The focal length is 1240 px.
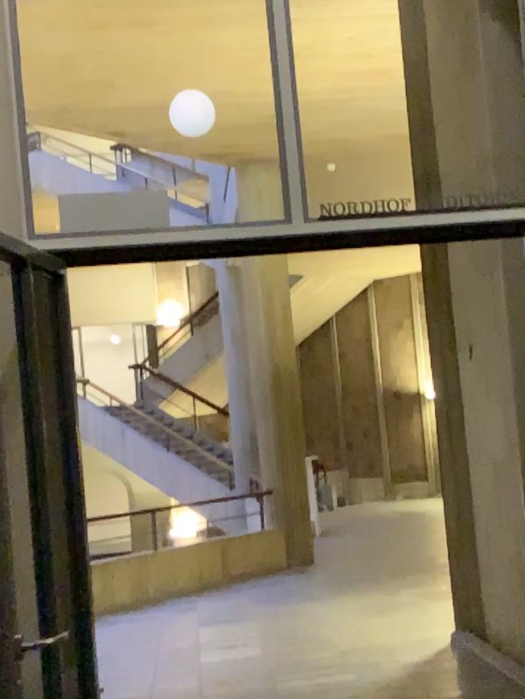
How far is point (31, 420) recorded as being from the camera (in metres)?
3.61

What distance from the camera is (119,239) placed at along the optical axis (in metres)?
4.08

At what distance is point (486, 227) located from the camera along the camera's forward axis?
3925mm

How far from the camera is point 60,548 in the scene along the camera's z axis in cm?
351

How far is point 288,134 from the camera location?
161 inches
